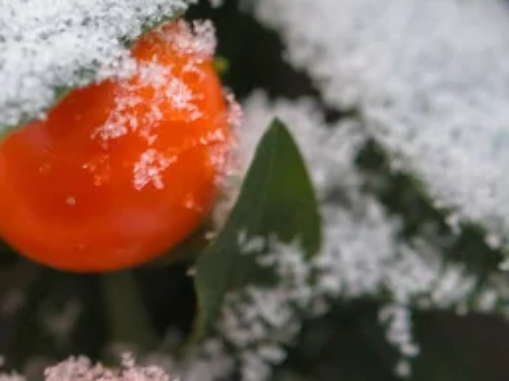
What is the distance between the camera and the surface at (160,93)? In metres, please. 0.134 m
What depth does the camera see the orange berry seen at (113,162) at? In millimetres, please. 134 mm
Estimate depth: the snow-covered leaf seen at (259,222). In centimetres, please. 14.8 cm
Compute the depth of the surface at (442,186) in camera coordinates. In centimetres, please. 15.3 cm
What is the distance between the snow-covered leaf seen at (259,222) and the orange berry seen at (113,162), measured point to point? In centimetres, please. 1.8 cm
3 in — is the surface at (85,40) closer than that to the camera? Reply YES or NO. NO
